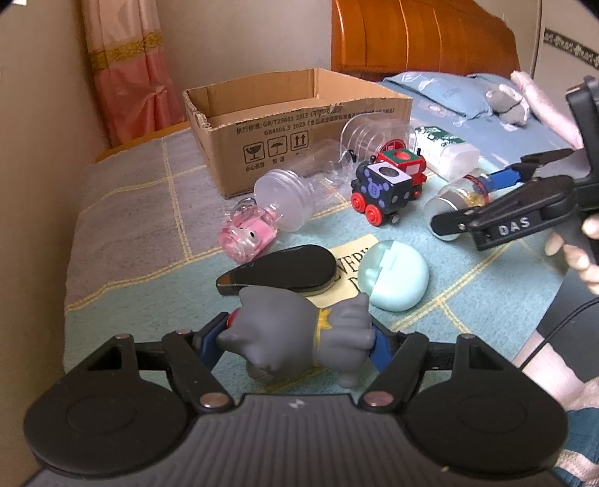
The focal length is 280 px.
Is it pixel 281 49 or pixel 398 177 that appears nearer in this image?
pixel 398 177

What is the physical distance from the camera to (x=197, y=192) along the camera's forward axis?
0.910 ft

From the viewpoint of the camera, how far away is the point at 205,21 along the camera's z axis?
0.737 metres

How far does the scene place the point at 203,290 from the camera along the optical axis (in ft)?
0.641

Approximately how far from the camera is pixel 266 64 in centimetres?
96.6

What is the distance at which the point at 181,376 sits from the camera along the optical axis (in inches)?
2.72

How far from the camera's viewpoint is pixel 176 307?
0.607ft

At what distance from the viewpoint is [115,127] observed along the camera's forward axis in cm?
63.5

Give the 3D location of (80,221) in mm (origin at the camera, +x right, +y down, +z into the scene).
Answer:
(-251, -34, 251)

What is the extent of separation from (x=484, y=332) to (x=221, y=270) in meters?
0.202

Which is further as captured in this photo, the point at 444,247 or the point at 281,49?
the point at 281,49

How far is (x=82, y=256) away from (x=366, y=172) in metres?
0.275

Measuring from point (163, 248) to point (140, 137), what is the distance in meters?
0.311

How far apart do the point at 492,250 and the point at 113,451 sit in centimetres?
28.6

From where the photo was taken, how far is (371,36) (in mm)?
867

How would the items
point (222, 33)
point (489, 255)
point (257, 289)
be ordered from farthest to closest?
point (222, 33)
point (489, 255)
point (257, 289)

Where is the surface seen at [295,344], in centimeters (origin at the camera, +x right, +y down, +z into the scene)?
(-0.1, 4.0, 11.7)

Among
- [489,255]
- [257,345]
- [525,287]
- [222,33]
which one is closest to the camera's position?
[257,345]

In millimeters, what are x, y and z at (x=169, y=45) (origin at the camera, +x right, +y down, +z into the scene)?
(-472, -762, 739)

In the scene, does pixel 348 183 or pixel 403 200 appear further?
pixel 348 183

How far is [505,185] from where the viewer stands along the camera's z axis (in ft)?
0.716

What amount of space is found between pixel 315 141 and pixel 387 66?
106.4 cm

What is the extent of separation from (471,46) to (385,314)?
1.783m
